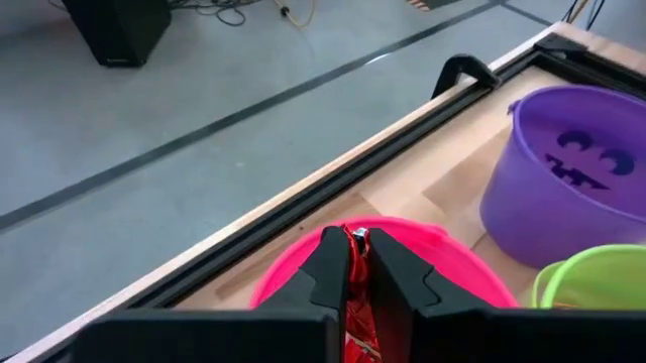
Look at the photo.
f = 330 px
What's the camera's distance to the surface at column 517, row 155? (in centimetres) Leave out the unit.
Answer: 25.4
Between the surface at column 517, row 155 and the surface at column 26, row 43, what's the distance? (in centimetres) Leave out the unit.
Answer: 284.5
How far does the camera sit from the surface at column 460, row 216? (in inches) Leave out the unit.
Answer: 13.4
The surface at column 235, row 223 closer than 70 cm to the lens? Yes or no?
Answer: yes
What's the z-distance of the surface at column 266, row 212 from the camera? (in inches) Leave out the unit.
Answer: 12.5
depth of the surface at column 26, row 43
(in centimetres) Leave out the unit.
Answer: 204.4
